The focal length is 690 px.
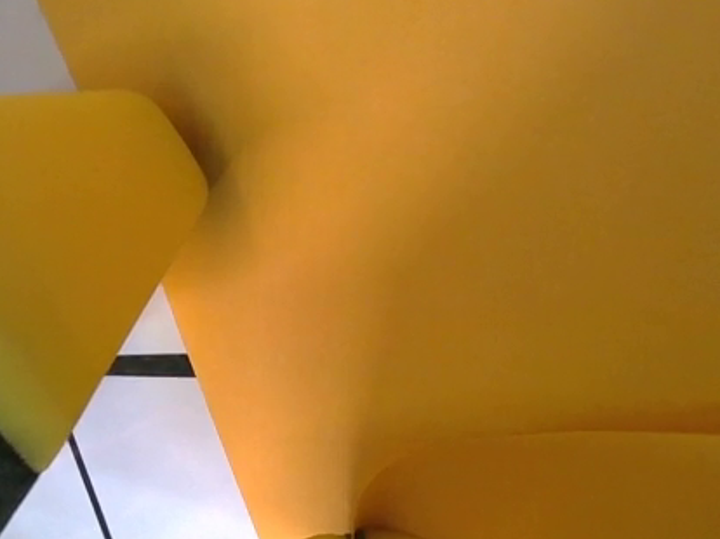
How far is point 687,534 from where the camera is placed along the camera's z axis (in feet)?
0.192

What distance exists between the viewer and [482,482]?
0.238 feet

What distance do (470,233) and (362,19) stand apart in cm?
2.4

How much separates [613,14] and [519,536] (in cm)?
5.0

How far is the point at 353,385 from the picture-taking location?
0.273 ft

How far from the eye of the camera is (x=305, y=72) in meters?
0.075

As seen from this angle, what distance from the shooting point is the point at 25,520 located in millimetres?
181

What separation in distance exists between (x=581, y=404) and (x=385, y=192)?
2.9cm

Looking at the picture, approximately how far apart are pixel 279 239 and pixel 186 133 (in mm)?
20

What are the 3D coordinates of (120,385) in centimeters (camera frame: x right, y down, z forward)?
(-4.4, 2.1, 12.3)

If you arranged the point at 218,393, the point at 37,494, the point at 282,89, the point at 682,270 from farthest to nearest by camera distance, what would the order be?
1. the point at 37,494
2. the point at 218,393
3. the point at 282,89
4. the point at 682,270

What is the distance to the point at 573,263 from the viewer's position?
0.061m

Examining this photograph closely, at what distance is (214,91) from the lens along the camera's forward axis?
0.085 metres

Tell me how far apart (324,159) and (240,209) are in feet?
0.054

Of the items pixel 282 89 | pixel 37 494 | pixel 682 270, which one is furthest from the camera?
pixel 37 494

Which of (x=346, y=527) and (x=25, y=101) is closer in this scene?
(x=25, y=101)

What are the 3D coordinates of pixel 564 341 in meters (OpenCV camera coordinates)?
(0.019, 0.007, 0.064)

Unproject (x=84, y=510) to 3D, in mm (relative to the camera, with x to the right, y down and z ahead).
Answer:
(-63, 55, 151)

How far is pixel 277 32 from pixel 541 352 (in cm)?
4.4

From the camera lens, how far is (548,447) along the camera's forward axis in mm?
67

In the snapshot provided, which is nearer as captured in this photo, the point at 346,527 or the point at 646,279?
the point at 646,279

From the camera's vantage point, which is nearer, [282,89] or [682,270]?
[682,270]

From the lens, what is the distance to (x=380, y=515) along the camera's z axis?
0.084 metres
